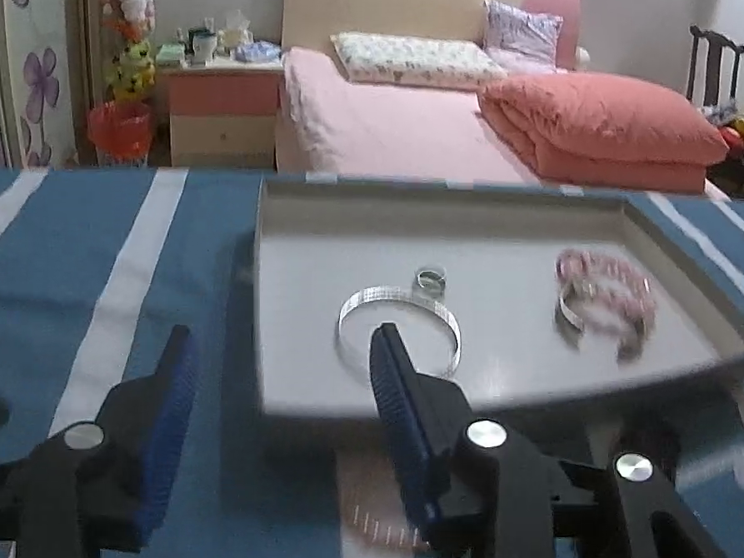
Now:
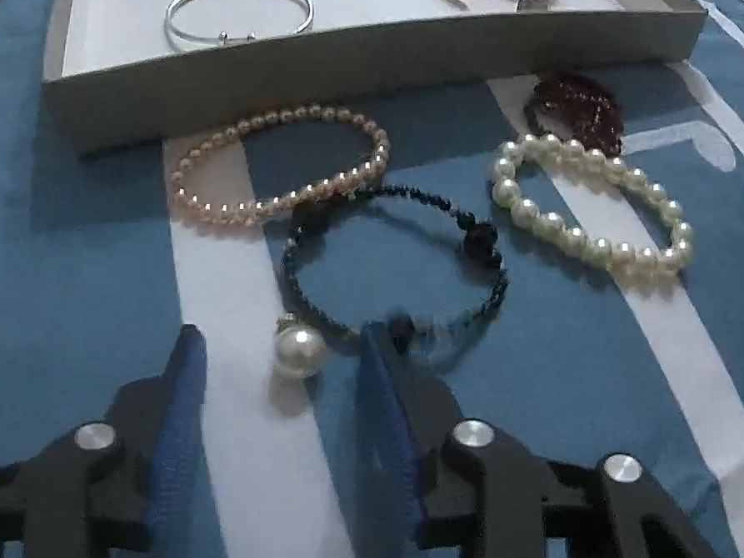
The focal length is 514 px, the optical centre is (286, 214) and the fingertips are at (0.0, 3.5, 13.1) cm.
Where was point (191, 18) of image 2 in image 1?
[357, 331]
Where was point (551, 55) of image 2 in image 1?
[637, 402]
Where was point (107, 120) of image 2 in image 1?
[302, 439]
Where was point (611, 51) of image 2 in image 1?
[685, 390]
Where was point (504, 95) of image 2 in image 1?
[596, 440]
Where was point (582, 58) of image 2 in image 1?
[661, 399]
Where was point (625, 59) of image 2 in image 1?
[694, 393]
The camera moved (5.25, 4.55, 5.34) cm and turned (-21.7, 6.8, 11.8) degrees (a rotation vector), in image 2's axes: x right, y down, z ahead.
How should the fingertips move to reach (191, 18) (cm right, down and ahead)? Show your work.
In image 1: (357, 331)
Lens distortion: too large to triangulate
Depth by eye ≈ 23.1 cm
Right of the camera ≈ -4.6 cm
Down from the camera ≈ -9.4 cm
Offset = (right, down, depth) − fingertips = (-4.6, -9.4, 23.1) − (0.0, 3.5, 13.1) = (-4.6, -12.9, 10.0) cm
Between the fingers? no
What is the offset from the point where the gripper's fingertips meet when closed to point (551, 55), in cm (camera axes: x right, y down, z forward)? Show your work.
In image 1: (637, 402)
Lens distortion: too large to triangulate
Depth by eye ≈ 19.2 cm
Right of the camera ≈ 11.4 cm
Down from the camera ≈ -6.9 cm
Offset = (right, down, depth) − fingertips = (11.4, -6.9, 19.2) − (0.0, 3.5, 13.1) = (11.4, -10.4, 6.1) cm
Between the fingers? no
